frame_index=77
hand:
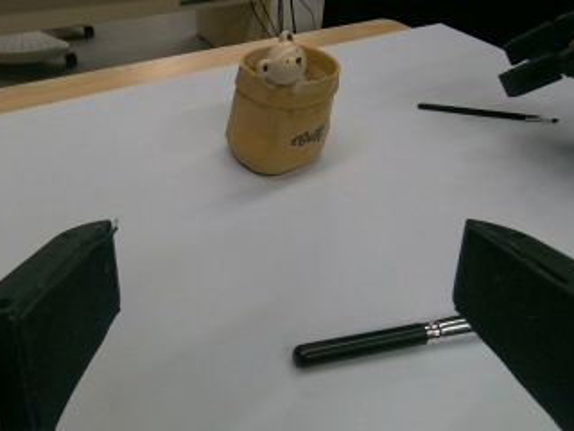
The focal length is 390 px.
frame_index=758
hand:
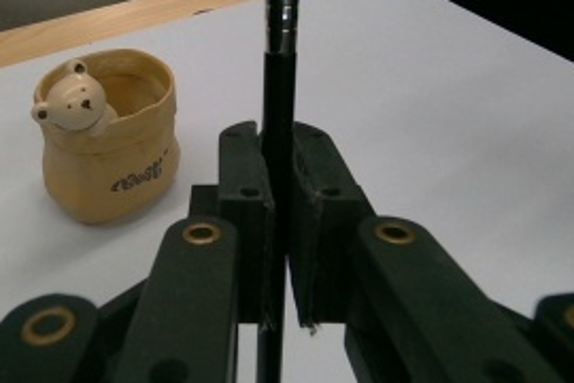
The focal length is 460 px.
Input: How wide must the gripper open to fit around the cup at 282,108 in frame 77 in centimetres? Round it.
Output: Around 7 centimetres.
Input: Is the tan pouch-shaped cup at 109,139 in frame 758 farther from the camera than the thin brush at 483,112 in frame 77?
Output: No.
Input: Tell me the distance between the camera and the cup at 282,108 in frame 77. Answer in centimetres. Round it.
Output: Around 27 centimetres.
